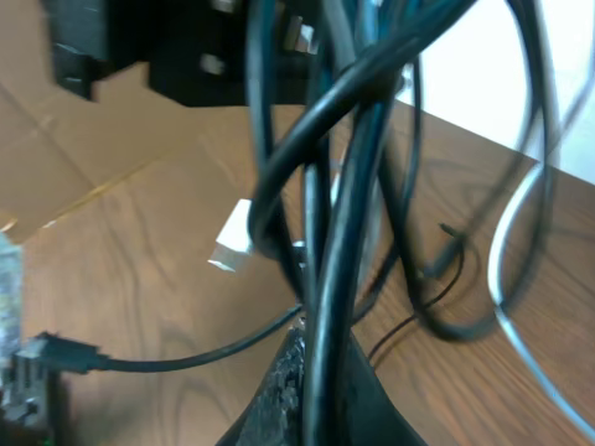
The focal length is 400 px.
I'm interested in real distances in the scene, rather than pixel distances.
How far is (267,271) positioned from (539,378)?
0.36m

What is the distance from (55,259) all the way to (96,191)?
0.651 ft

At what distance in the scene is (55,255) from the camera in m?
0.83

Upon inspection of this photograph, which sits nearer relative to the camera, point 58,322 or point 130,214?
point 58,322

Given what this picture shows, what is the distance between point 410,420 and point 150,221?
1.963 feet

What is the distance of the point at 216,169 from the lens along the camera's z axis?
2.761 feet

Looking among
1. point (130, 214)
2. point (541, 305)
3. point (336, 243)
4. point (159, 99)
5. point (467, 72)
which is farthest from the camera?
point (159, 99)

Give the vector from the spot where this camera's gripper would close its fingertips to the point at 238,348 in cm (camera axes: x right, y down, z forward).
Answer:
(-7.8, 12.7, 42.6)

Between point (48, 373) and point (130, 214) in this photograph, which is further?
point (130, 214)

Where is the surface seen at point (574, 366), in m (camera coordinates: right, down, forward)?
(0.269, 0.139, 0.378)

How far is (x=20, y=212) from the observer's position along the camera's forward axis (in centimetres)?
90.0

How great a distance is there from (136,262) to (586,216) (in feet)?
2.27

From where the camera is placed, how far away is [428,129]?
696 millimetres

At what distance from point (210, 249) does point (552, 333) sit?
1.631 feet

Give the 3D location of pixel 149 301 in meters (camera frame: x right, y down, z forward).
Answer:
(-0.234, 0.124, 0.644)

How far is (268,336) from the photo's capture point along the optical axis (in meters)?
0.52

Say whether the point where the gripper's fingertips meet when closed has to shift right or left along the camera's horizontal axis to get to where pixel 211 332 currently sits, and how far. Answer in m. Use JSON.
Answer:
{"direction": "left", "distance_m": 0.122}

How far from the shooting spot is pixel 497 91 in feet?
1.82

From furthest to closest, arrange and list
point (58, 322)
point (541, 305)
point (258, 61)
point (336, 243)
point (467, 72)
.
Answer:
point (58, 322)
point (467, 72)
point (541, 305)
point (258, 61)
point (336, 243)

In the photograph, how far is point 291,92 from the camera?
14.8 centimetres

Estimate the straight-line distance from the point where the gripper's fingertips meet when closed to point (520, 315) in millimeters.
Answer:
416

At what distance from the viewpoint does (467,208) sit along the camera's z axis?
551 millimetres

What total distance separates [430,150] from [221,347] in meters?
0.45

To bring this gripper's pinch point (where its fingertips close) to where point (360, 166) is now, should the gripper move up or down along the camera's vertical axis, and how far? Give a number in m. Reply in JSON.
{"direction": "up", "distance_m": 0.044}

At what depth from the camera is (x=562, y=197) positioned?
0.51 m

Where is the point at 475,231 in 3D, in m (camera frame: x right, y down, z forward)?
(0.235, 0.010, 0.522)
